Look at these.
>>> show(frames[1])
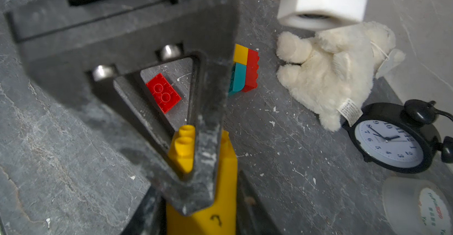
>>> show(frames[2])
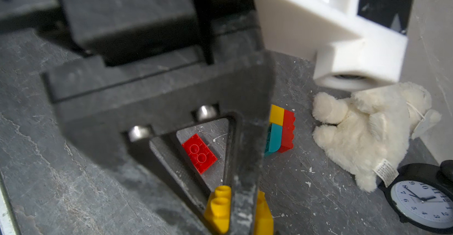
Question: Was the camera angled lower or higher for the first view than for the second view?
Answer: Lower

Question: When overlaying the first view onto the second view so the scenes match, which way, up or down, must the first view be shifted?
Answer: Down

